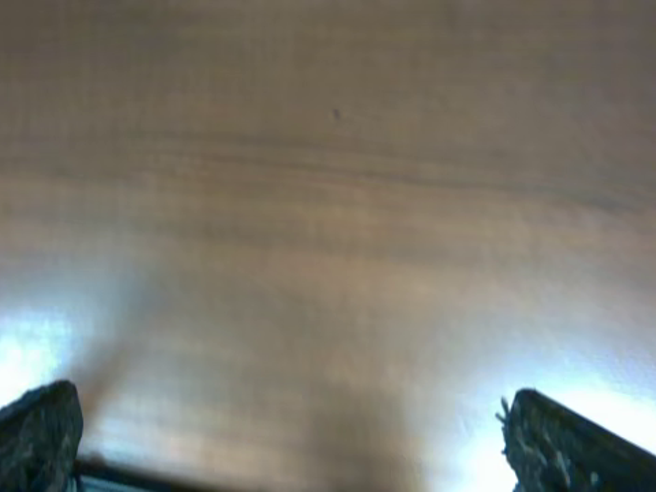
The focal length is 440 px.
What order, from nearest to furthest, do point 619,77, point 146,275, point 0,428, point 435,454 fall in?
1. point 0,428
2. point 619,77
3. point 435,454
4. point 146,275

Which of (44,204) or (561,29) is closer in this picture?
(561,29)

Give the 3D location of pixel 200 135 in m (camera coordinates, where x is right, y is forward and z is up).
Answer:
(-0.126, 0.427, 0.108)

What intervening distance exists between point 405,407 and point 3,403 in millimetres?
456

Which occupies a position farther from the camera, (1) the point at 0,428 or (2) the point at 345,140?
(2) the point at 345,140

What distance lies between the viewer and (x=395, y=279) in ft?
1.34

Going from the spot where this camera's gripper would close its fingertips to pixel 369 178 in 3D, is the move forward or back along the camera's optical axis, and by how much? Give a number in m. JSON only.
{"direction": "forward", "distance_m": 0.311}

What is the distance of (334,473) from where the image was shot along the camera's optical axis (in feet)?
1.42

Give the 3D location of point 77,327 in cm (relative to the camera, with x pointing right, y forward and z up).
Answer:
(-27.4, 46.5, -8.9)

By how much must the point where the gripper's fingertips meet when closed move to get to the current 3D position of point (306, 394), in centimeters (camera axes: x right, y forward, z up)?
(-1.4, 33.6, -10.9)

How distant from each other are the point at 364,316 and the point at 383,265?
0.166ft

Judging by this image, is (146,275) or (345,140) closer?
(345,140)

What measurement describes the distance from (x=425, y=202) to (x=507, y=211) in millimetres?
69

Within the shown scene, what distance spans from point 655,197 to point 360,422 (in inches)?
12.45

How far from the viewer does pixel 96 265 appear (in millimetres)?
456

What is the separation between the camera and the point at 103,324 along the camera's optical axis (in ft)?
1.51

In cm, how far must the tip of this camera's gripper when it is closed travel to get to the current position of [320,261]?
32.4

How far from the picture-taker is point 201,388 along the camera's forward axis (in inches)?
17.60

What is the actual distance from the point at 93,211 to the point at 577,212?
18.12 inches

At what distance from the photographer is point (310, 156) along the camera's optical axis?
0.41 metres

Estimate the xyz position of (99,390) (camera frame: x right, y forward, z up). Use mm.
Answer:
(-250, 467, -158)

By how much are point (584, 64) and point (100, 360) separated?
53.8cm

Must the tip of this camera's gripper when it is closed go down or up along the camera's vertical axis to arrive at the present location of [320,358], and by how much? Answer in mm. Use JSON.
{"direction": "down", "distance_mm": 73}

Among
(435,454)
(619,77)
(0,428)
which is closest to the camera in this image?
(0,428)

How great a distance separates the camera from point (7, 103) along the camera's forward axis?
0.46 meters

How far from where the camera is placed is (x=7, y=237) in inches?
18.54

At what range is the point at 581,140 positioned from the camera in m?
0.38
